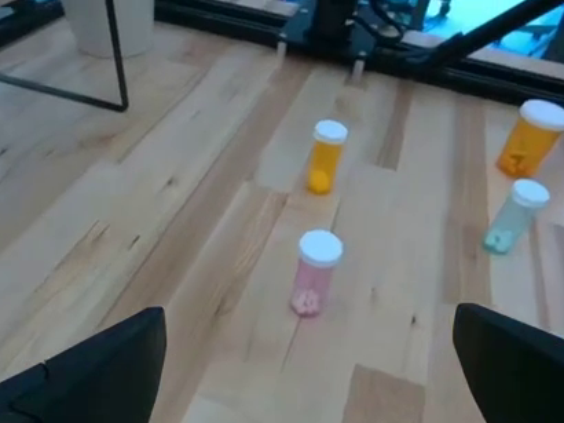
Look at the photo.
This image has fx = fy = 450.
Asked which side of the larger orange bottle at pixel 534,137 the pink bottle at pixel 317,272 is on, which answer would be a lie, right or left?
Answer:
right
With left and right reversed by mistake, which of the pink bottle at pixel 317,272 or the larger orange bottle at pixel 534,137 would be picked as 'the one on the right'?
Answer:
the pink bottle
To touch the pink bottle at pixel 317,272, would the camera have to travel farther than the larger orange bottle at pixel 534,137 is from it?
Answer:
no
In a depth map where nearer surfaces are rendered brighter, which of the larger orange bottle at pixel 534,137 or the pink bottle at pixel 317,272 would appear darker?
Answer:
the larger orange bottle
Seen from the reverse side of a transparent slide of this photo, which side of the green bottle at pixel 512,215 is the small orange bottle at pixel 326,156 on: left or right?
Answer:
right
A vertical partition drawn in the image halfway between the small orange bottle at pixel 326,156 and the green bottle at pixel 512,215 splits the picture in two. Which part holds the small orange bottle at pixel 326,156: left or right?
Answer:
left
